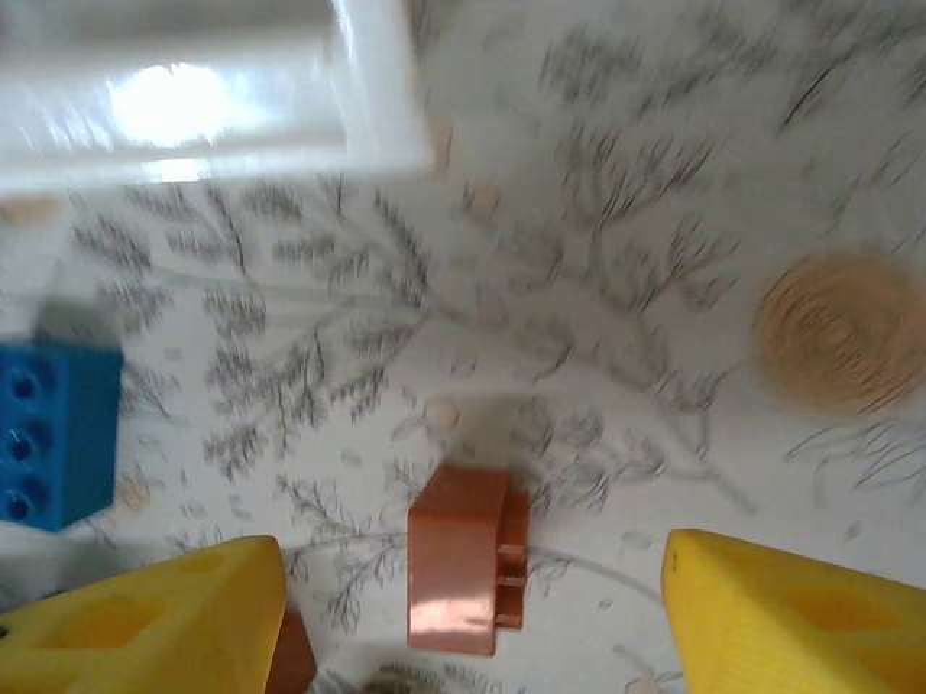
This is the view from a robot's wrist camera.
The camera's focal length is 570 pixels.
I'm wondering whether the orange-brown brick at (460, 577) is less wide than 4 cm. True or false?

True.

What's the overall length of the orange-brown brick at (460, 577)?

Maybe 4.2 cm.

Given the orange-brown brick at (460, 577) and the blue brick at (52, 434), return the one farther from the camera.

Probably the blue brick.

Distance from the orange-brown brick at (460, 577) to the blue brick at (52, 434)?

11.1 cm

